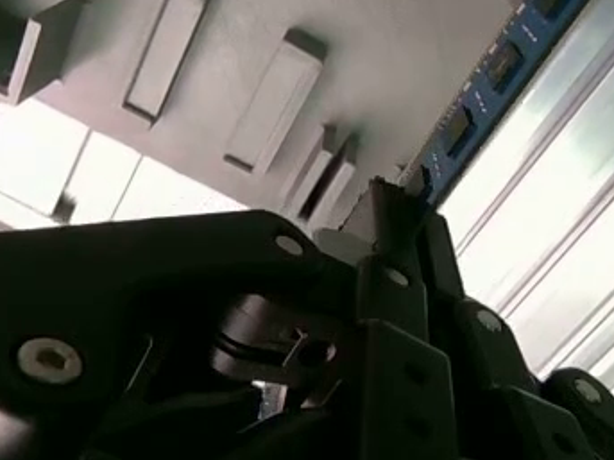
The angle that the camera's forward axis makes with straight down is 28 deg.
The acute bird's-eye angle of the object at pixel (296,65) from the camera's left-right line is 62 deg.
